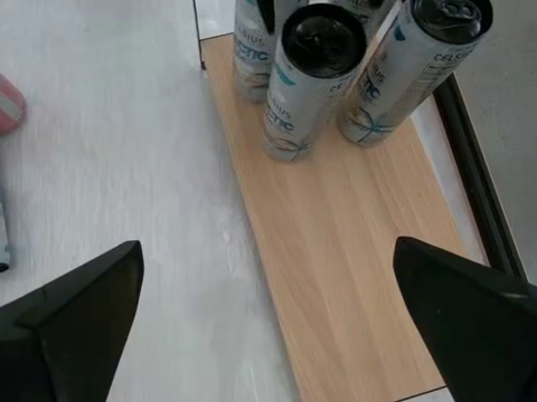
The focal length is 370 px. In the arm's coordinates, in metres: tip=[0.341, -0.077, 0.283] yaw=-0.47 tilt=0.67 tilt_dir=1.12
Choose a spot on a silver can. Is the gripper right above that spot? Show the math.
Silver can: pixel (437, 29)
Where the gripper would land: (248, 302)
Offset right in the picture ≈ 0.118 m
Offset up in the picture ≈ 0.161 m
Picture right, in the arm's axes = (cos(yaw), sin(yaw)) = (cos(-0.47), sin(-0.47)) = (0.892, -0.453)
Picture up, in the arm's axes = (-sin(yaw), cos(yaw)) = (0.453, 0.892)
Move = offset right · picture right + offset up · picture up = 0.118 · (0.892, -0.453) + 0.161 · (0.453, 0.892) = (0.178, 0.090) m
Goal = tip + move = (0.341, -0.077) + (0.178, 0.090) = (0.519, 0.013) m
Distance to move = √(0.178² + 0.090²) = 0.199 m
Lined up (within 0.02 m)? 0.199 ≥ 0.02, so no
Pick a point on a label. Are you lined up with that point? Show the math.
Label: pixel (303, 95)
Where the gripper would land: (248, 302)
Offset right in the picture ≈ 0.035 m
Offset up in the picture ≈ 0.129 m
Picture right, in the arm's axes = (cos(yaw), sin(yaw)) = (cos(-0.47), sin(-0.47)) = (0.892, -0.453)
Picture up, in the arm's axes = (-sin(yaw), cos(yaw)) = (0.453, 0.892)
Move = offset right · picture right + offset up · picture up = 0.035 · (0.892, -0.453) + 0.129 · (0.453, 0.892) = (0.090, 0.099) m
Goal = tip + move = (0.341, -0.077) + (0.090, 0.099) = (0.431, 0.022) m
Distance to move = √(0.090² + 0.099²) = 0.134 m
Lined up (within 0.02 m)? 0.134 ≥ 0.02, so no
